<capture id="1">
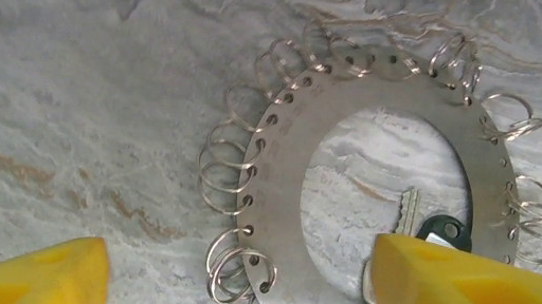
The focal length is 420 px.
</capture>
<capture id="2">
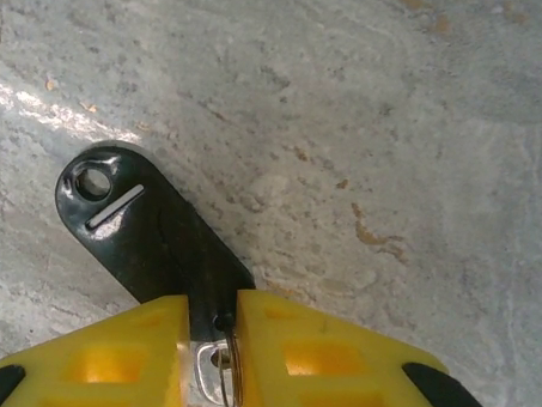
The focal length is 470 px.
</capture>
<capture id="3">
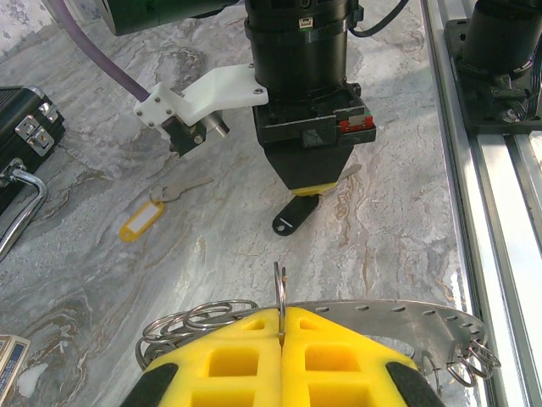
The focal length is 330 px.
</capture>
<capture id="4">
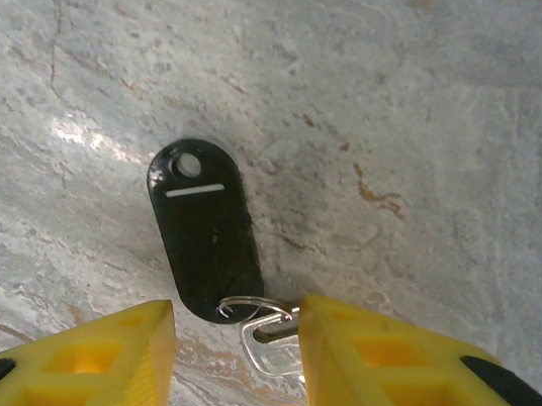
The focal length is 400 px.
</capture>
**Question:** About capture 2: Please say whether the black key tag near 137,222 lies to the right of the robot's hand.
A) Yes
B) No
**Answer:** B) No

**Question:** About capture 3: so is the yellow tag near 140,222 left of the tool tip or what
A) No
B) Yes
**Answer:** B) Yes

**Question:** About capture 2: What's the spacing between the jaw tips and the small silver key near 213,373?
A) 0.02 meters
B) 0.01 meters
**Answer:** A) 0.02 meters

